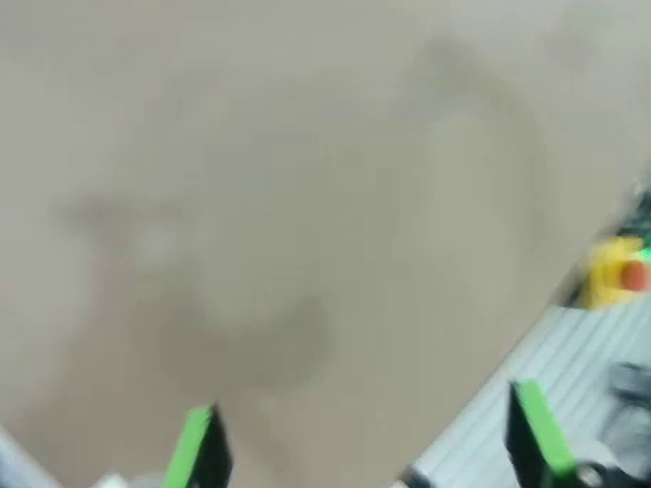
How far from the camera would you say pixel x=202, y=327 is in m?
Roughly 0.300 meters.

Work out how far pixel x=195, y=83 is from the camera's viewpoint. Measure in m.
Roughly 0.295 meters.

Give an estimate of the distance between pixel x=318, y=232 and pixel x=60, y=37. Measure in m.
Roughly 0.202 meters.

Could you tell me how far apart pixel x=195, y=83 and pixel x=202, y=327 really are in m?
Roughly 0.147 meters.

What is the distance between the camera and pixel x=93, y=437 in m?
Roughly 0.275 meters.

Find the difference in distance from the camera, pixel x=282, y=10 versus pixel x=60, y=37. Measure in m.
Roughly 0.049 meters.

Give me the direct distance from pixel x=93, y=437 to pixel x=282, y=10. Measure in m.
Roughly 0.292 meters.

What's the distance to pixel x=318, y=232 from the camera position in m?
Roughly 0.325 meters.

